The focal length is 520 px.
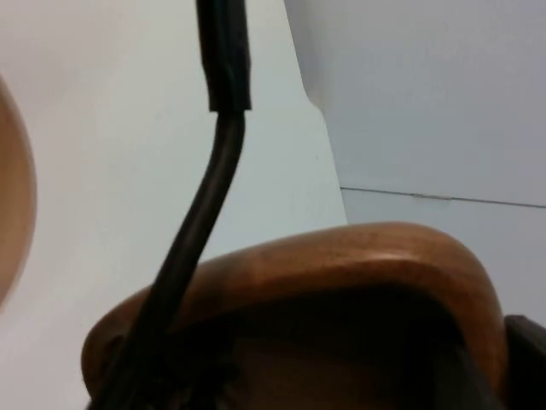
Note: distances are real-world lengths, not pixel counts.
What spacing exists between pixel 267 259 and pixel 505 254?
53.2 centimetres

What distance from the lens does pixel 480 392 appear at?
0.282ft

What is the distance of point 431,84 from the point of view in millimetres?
509

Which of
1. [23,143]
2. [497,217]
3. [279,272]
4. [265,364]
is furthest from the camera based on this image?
[497,217]

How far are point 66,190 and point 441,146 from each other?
14.80 inches

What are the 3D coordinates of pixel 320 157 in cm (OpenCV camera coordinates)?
(5.7, -7.3, 61.0)

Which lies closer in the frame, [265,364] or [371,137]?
[265,364]

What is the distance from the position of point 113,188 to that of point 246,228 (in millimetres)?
166

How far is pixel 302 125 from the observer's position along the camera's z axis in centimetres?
56.7

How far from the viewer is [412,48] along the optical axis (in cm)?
50.0

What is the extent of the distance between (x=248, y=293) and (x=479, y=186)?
1.619 ft

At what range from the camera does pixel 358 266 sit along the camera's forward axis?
0.099 metres

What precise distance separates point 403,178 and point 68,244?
385mm

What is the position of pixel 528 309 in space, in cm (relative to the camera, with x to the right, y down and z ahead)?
(29.3, 10.3, 60.0)

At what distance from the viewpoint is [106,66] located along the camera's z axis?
34.5 cm

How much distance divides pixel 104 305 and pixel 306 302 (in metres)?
0.283

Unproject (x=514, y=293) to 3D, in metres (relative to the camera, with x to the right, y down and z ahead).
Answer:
(0.275, 0.084, 0.597)

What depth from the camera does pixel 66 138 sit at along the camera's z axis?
32.6cm

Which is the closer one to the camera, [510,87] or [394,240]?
[394,240]

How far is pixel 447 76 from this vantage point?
0.495 metres

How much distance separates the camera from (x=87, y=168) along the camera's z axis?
0.341 metres

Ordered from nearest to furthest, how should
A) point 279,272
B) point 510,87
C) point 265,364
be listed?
point 279,272 → point 265,364 → point 510,87

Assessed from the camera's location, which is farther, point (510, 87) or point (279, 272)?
point (510, 87)
